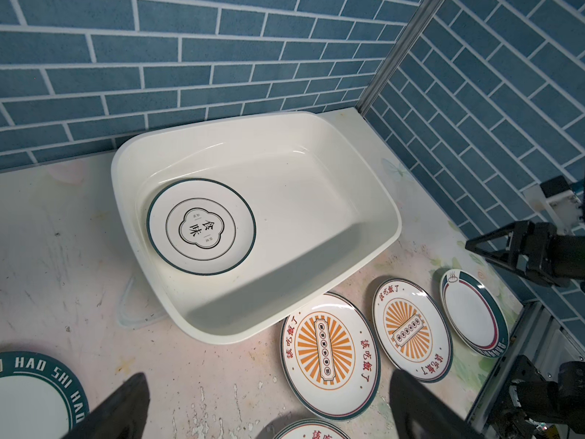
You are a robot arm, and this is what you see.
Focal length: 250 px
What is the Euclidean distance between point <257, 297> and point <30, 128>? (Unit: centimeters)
That's roughly 42.4 cm.
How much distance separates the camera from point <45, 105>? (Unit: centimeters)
33.7 cm or so.
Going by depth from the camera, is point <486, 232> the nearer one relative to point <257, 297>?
No.
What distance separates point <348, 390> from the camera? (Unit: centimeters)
Point <348, 390> sits about 38.5 cm away.
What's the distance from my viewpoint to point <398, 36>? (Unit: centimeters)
About 74.9 cm.
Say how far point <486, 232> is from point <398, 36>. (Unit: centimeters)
56.7 cm
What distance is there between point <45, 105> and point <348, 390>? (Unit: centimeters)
Straight line: 61.0 cm.
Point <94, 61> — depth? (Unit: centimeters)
Approximately 33.8 cm.
